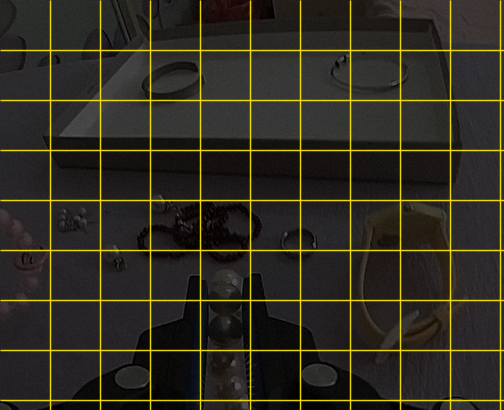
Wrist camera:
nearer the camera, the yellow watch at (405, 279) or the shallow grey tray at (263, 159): The yellow watch.
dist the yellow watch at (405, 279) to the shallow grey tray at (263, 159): 0.12 m.
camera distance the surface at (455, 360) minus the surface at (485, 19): -0.89 m.
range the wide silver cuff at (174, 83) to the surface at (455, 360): 0.36 m.
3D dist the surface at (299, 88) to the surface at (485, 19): 1.03 m.
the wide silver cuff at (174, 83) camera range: 0.44 m.
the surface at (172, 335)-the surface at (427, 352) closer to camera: The surface at (172, 335).
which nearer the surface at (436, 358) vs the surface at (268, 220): The surface at (436, 358).
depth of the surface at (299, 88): 0.39 m.
